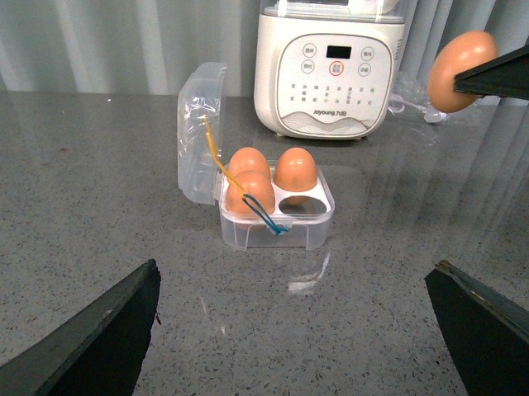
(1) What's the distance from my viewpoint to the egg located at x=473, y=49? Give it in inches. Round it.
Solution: 8 in
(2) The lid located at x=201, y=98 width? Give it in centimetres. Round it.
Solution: 3 cm
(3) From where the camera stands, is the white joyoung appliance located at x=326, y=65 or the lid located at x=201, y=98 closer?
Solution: the lid
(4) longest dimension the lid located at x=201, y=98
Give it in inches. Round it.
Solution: 4 in
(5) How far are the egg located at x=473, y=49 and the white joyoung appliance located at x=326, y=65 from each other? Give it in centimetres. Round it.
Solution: 24 cm
